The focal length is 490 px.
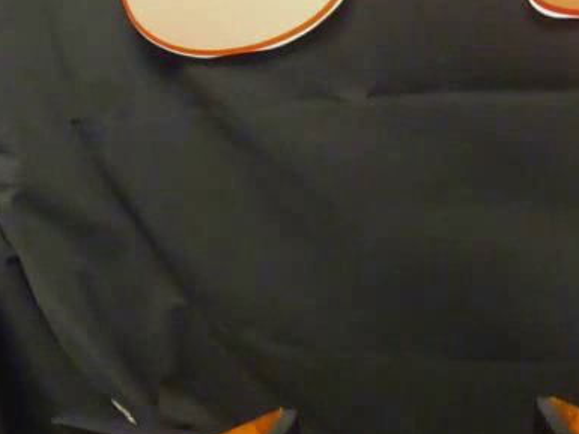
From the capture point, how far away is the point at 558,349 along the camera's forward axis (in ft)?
1.694

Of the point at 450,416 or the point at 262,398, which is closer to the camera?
the point at 450,416

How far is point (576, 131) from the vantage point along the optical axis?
379mm

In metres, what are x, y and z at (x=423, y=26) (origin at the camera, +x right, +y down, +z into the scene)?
(0.109, -0.193, 0.382)

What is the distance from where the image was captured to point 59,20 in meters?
0.528

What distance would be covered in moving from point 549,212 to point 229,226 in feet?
1.202

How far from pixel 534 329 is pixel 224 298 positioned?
0.411 meters

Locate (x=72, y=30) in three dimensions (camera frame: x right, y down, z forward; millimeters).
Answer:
(-293, -260, 529)

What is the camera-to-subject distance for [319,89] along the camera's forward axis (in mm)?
453

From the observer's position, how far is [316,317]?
0.622 metres

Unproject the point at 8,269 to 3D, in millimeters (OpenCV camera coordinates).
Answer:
(-419, 86, 612)

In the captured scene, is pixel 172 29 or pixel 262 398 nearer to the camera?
pixel 172 29

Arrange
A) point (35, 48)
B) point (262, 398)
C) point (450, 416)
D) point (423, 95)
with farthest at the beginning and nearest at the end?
point (262, 398) > point (450, 416) > point (35, 48) > point (423, 95)

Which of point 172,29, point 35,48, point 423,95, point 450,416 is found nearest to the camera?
point 423,95

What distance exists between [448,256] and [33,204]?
547mm

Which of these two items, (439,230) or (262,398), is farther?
(262,398)

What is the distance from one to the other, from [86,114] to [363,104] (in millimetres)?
371

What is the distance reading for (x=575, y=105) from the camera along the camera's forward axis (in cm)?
36.7

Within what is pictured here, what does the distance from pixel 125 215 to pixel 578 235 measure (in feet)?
1.875

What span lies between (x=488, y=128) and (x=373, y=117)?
0.109 metres

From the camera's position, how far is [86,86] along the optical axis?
1.848 ft

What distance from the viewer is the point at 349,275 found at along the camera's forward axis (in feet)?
1.846

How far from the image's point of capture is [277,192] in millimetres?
537
